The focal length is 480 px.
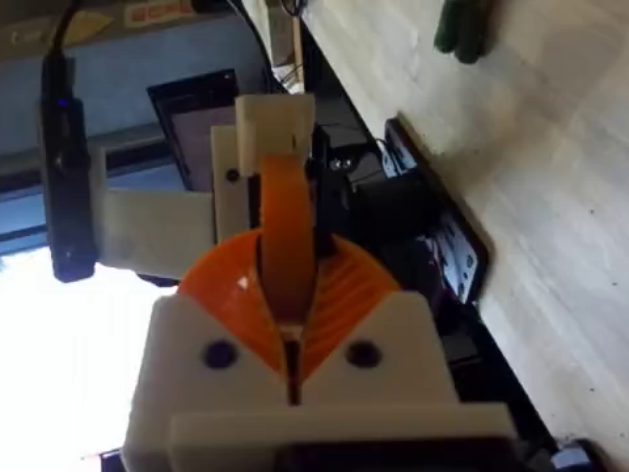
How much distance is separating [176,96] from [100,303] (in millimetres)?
1568

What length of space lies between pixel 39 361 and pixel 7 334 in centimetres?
27.2

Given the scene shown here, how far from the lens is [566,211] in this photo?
11.73 inches

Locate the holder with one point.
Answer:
[275,125]

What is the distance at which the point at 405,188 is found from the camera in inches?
18.30

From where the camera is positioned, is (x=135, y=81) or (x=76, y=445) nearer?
(x=76, y=445)

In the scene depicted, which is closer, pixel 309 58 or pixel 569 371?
pixel 569 371

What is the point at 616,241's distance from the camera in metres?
0.266

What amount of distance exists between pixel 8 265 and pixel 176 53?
1.756m

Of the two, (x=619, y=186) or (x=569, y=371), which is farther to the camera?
(x=569, y=371)

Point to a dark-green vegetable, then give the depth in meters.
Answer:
(463, 26), 0.319 meters

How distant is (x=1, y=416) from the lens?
2422 millimetres

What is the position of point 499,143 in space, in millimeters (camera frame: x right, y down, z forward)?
(130, -65, 348)

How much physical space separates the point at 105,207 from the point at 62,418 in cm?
260.9

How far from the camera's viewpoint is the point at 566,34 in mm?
266

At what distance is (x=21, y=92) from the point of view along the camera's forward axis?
9.601 ft

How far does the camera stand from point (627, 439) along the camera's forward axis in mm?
291

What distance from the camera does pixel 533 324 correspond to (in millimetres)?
357

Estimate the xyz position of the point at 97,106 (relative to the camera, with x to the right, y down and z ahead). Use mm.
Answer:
(-1467, -875, 3144)
